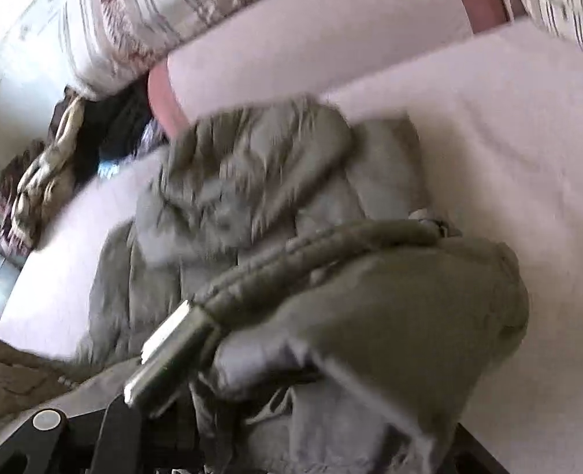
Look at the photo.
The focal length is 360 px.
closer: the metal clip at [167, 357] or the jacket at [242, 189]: the metal clip
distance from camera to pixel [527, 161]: 33 centimeters
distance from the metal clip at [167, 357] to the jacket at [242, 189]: 31 centimeters
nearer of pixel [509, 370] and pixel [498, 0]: pixel [509, 370]
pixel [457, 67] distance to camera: 51 centimeters
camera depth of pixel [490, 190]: 34 centimeters
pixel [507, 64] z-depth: 45 centimeters
